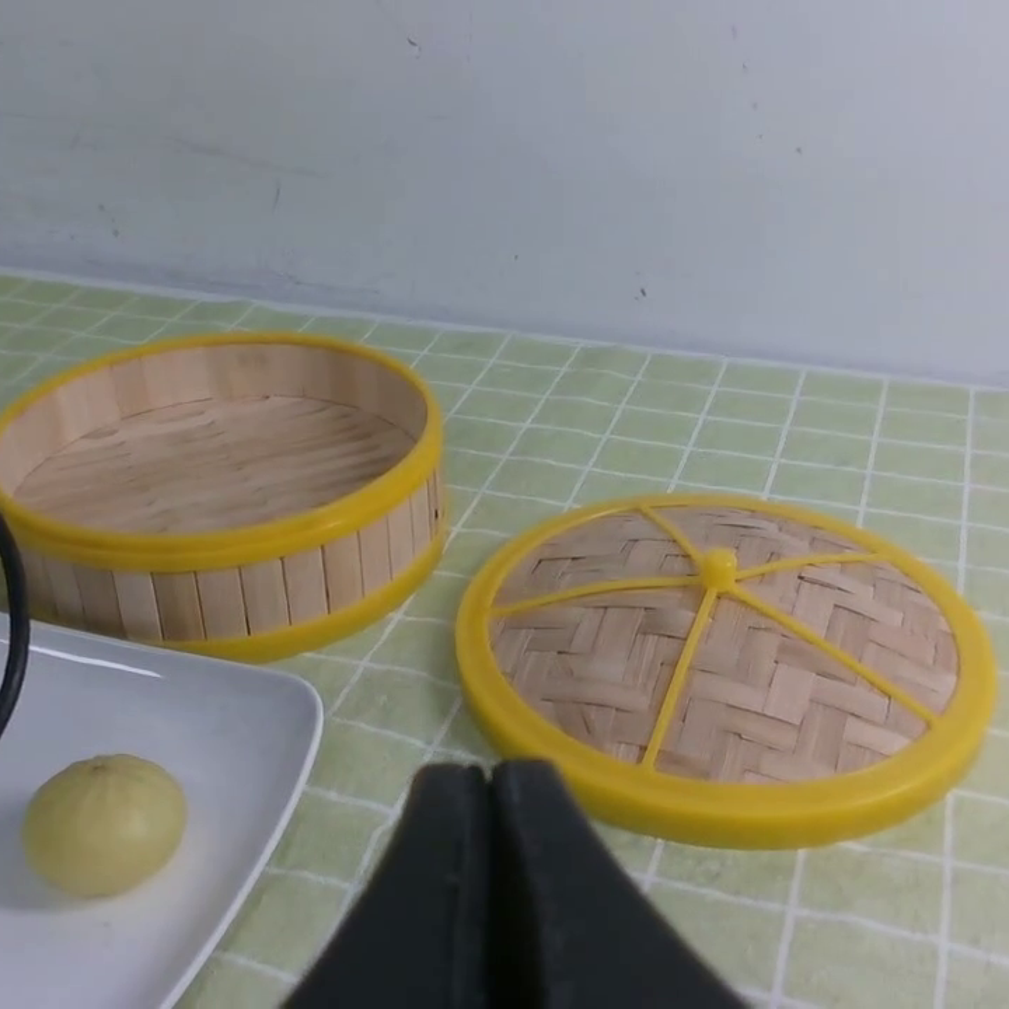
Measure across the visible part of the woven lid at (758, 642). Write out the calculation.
True size ≈ 21.4 cm
Endpoints: (470, 642), (984, 642)
Apparent size = 984 - 470 = 514 px
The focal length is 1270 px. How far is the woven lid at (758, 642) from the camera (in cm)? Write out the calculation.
Distance = focal length * true size / apparent size = 1270 * 21.4 / 514 = 52.9 cm
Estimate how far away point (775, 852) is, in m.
0.461
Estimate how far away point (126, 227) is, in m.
0.944
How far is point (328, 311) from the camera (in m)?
0.904
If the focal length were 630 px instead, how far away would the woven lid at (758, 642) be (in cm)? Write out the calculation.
Distance = focal length * true size / apparent size = 630 * 21.4 / 514 = 26.2 cm
